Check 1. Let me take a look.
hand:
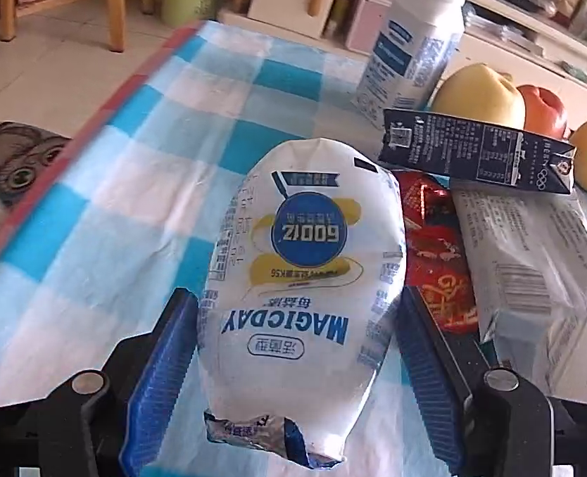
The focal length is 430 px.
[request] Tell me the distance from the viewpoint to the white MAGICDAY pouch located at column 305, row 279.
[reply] About 11.2 cm
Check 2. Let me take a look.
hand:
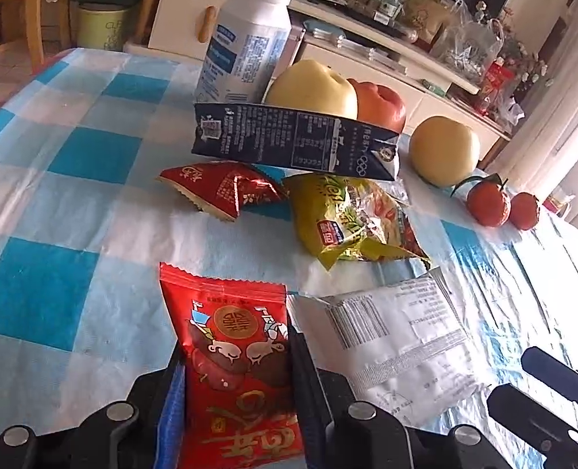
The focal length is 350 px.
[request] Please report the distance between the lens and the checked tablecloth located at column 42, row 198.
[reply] About 17.0 cm
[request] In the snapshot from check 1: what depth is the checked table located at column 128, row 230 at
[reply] About 20.3 cm
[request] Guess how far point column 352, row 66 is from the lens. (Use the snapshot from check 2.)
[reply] About 124.6 cm
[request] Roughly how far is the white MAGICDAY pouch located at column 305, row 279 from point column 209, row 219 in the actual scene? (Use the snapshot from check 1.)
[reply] About 12.2 cm
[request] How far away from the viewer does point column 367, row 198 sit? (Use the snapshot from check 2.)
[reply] About 24.7 cm
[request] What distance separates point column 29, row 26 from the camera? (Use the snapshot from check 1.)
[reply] About 116.0 cm
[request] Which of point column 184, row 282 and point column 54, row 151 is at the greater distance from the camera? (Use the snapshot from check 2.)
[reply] Point column 54, row 151
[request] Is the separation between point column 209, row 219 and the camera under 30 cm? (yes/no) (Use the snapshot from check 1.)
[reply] Yes
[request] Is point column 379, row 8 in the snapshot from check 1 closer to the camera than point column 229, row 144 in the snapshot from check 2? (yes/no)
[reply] No
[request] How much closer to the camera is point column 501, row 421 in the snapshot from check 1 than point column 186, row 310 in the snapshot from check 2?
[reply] 4.2 cm
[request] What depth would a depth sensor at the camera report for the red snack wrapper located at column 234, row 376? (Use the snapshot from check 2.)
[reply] About 10.2 cm
